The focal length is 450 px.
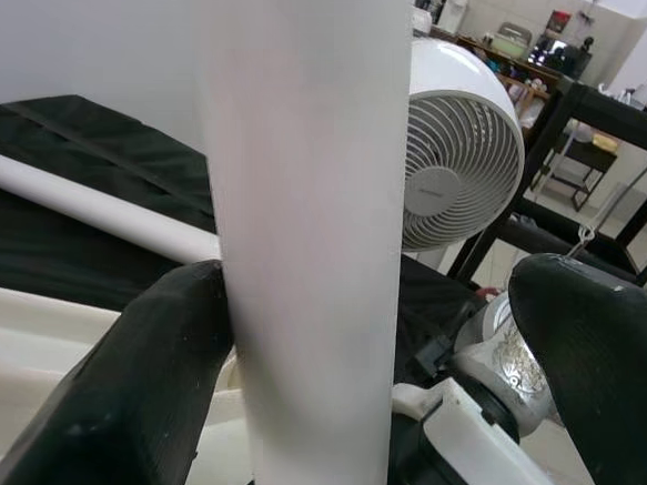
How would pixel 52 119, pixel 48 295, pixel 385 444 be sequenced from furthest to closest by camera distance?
pixel 52 119
pixel 48 295
pixel 385 444

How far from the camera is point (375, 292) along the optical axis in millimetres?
84

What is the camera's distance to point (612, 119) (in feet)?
2.826

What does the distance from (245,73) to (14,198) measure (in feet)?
1.572

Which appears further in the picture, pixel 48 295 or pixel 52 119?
pixel 52 119

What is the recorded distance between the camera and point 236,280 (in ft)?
0.278

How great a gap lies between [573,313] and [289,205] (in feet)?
0.177

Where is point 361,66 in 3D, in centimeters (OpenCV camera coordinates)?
(0.6, -2.7, 6.9)

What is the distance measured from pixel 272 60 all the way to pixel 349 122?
0.048 feet

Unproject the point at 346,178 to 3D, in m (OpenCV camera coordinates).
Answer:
(0.004, -0.011, 0.074)

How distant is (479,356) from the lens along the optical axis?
0.255 m

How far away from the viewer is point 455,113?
457 mm

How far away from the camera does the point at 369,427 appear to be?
0.313ft

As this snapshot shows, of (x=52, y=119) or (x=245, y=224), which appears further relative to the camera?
(x=52, y=119)

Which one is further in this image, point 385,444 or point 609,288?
point 385,444

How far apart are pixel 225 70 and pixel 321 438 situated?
2.85 inches

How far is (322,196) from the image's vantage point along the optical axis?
0.073 metres

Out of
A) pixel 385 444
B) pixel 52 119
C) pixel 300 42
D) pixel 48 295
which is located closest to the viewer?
pixel 300 42

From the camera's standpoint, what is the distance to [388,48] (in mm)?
71

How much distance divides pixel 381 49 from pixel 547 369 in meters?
0.068

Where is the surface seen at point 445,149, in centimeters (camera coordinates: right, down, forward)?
(13.5, -10.3, 48.8)

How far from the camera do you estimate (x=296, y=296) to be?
79 millimetres

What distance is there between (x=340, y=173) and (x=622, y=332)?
0.050 metres
